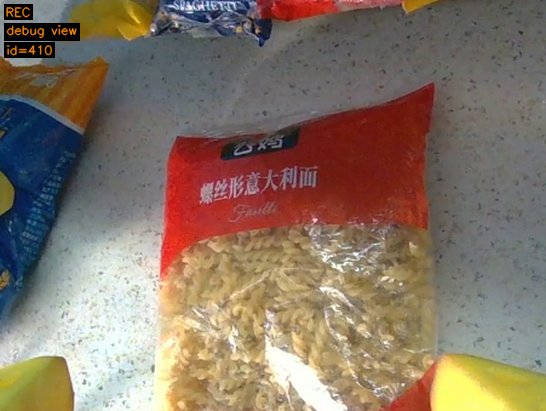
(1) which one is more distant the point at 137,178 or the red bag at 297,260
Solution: I'd go with the point at 137,178.
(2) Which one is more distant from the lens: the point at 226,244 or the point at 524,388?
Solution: The point at 226,244, by depth.
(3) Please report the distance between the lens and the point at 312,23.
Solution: 34.1 centimetres, roughly.
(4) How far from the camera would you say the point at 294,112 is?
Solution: Maybe 32.6 centimetres.
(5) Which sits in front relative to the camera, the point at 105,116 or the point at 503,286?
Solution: The nearer one is the point at 503,286.
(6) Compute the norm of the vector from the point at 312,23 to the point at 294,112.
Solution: My estimate is 7.0 centimetres.
